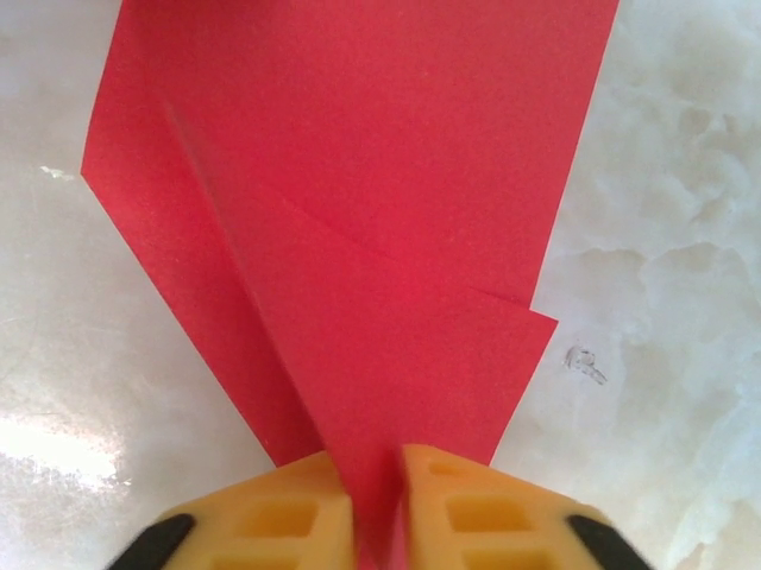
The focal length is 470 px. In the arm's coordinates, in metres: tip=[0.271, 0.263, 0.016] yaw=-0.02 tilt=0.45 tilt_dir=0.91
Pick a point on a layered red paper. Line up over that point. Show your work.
Layered red paper: at (331, 177)
Spot straight below the gripper: (384, 466)
Error right in the image ≈ -0.008 m
Error up in the image ≈ 0.058 m
Image right, in the arm's axes = (cos(yaw), sin(yaw)) = (cos(-0.02), sin(-0.02)) = (1.000, -0.020)
Image up, in the arm's axes = (-sin(yaw), cos(yaw)) = (0.020, 1.000)
Move = error right × image right + error up × image up = -0.008 × (1.000, -0.020) + 0.058 × (0.020, 1.000) = (-0.007, 0.058) m
Target = tip + move = (0.271, 0.263) + (-0.007, 0.058) = (0.264, 0.321) m
Distance to move = √((-0.007)² + 0.058²) = 0.058 m
Lined up before moving (within 0.02 m)? 0.058 ≥ 0.02, so no
